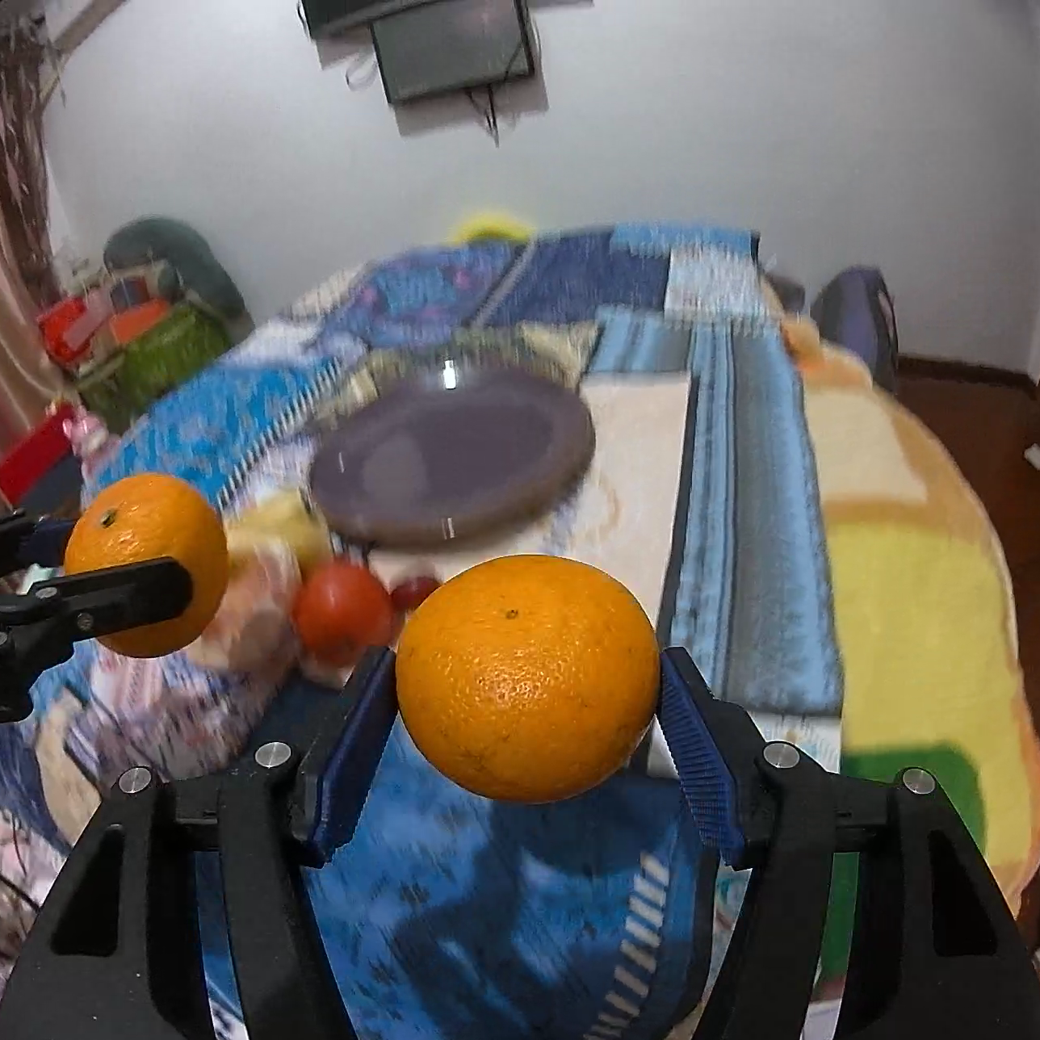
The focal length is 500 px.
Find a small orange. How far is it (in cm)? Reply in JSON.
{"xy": [526, 668], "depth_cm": 9.7}
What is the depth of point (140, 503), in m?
0.13
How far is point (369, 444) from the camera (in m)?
0.36
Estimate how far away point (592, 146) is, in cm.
101.4
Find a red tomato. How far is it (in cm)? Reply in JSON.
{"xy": [341, 614], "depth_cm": 21.8}
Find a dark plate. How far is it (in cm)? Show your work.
Location: (458, 450)
Edges: (313, 501), (584, 404)
Span in the image = sqrt((584 - 313)^2 + (501 - 404)^2) = 288 px
Physical span ≈ 19.5 cm
Distance = focal length * physical span / span in the image = 500 * 19.5 / 288 = 33.9 cm
